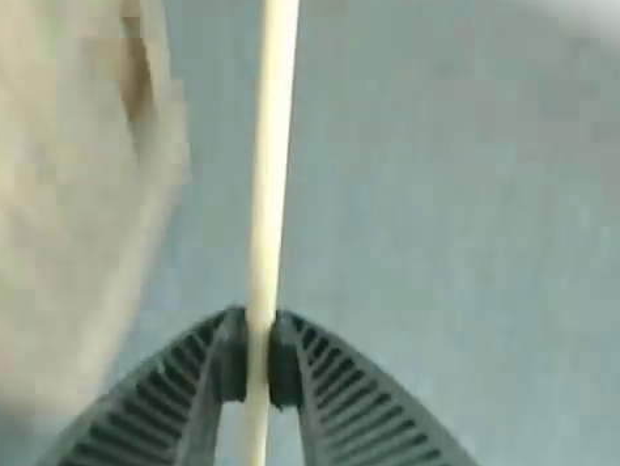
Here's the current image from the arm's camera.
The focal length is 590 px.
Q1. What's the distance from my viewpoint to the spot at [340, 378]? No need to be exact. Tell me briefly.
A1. 103 mm.

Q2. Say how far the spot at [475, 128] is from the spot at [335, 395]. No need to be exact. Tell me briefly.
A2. Approximately 228 mm.

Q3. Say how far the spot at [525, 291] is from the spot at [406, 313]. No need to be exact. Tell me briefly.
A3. Straight line: 59 mm.

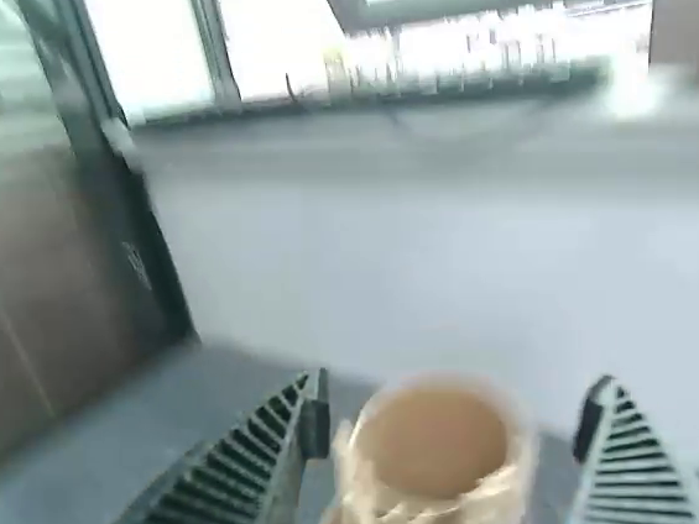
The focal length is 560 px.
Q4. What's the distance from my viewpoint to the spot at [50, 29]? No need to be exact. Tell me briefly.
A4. 579 mm.

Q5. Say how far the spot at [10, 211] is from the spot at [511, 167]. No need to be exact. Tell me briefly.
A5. Approximately 494 mm.

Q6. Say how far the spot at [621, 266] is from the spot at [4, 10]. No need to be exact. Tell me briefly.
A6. Straight line: 599 mm.

